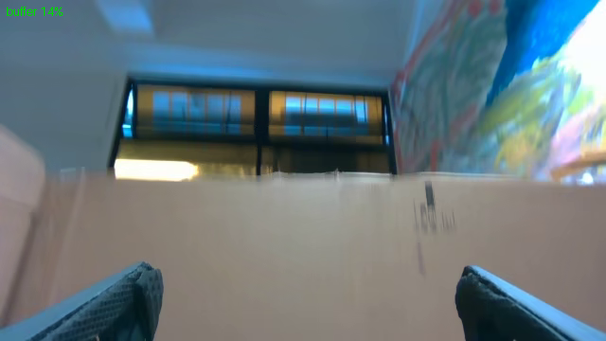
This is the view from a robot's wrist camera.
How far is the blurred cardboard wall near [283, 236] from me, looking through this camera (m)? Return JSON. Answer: {"answer_m": 0.9}
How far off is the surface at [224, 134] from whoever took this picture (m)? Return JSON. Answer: {"answer_m": 3.1}
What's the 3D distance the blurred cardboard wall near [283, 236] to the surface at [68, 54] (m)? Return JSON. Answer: {"answer_m": 3.1}
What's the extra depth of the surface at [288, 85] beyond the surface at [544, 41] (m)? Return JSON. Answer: {"answer_m": 1.7}
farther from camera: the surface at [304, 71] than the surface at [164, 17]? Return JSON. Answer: {"answer": true}
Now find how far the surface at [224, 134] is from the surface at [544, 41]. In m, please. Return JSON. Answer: {"answer_m": 2.6}
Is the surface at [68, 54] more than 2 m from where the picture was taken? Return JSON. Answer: {"answer": true}
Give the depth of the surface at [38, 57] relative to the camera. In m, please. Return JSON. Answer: {"answer_m": 2.8}
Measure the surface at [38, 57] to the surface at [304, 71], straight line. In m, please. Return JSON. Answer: {"answer_m": 2.5}
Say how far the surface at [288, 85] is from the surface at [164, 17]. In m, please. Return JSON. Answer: {"answer_m": 1.3}
